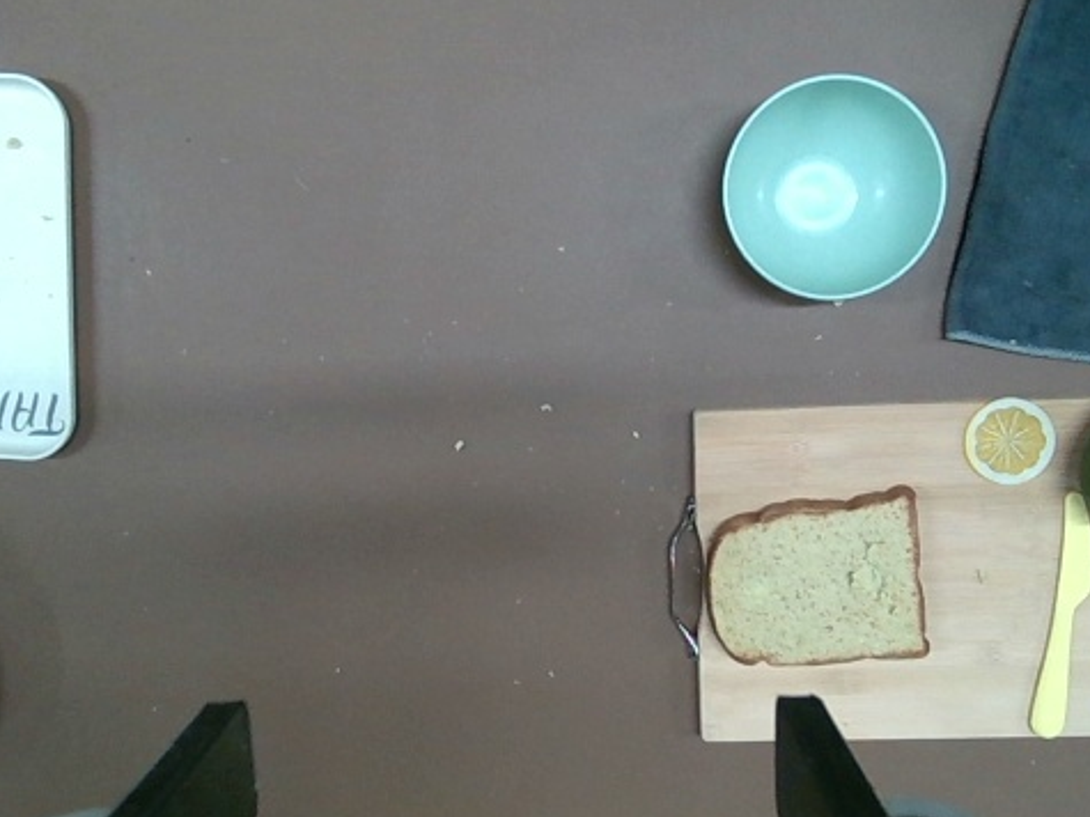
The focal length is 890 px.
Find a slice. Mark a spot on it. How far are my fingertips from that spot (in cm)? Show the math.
Where the fingertips would meet: pixel (515, 712), depth ≈ 16.4 cm
Slice: pixel (811, 579), depth ≈ 58.7 cm
Forward = object depth − fingertip depth = 58.7 − 16.4 = 42.3 cm
Right of the fingertips ≈ 16.8 cm
Down from the fingertips ≈ 6.7 cm
Total distance = √(forward² + right² + down²) = √(42.3² + 16.8² + 6.7²) = 46.0 cm
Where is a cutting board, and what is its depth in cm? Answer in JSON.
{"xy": [990, 535], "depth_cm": 59.4}
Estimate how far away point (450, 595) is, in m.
0.63
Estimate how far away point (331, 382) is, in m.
0.62
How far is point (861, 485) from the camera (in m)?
0.59
